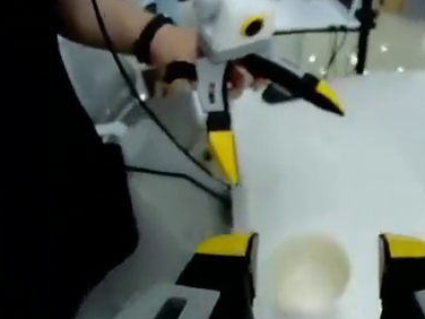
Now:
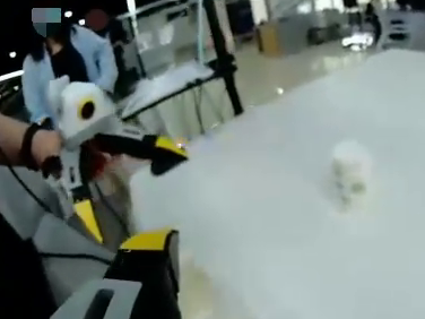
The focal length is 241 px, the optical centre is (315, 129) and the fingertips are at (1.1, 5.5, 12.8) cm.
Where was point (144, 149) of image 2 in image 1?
[299, 87]
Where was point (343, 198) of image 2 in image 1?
out of view
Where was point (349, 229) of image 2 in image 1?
out of view
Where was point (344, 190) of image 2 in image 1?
out of view
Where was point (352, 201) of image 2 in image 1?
out of view
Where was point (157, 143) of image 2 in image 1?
[318, 87]
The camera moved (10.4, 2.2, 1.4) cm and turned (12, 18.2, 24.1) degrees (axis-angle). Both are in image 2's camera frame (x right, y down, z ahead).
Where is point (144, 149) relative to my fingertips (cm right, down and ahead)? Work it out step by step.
Match in image 1: (299, 87)
Lens distortion: too large to triangulate
Depth: about 24.6 cm
Right of the camera: about -21.5 cm
Down from the camera: about 2.6 cm
From the fingertips = (right, down, depth) - fingertips = (-21.5, 2.6, 24.6) - (1.1, 5.5, 12.8) = (-22.6, -2.9, 11.8) cm
Would the fingertips close on that exact spot? no
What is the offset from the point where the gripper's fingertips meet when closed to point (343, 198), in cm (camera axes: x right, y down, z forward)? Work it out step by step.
Match in image 1: out of view, so can't triangulate
Depth: about 30.4 cm
Right of the camera: about 3.7 cm
Down from the camera: about 9.1 cm
From the fingertips = (right, down, depth) - fingertips = (3.7, 9.1, 30.4) - (1.1, 5.5, 12.8) = (2.6, 3.6, 17.6) cm
Would the fingertips close on that exact spot? no
